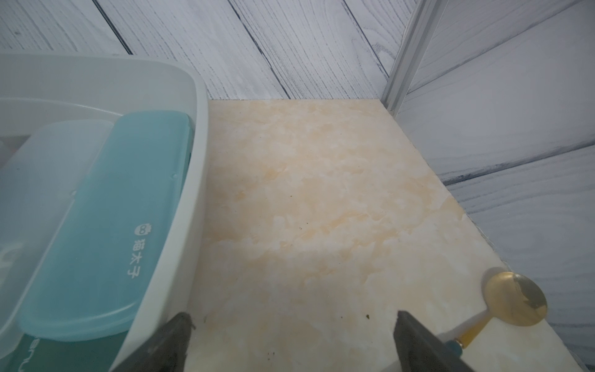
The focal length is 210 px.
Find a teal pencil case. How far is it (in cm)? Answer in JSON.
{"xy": [106, 231], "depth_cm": 14.4}
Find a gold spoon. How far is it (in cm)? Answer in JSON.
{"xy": [515, 302], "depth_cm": 17.4}
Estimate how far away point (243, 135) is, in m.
0.301
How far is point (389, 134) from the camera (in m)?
0.332
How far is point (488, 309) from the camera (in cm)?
18.0
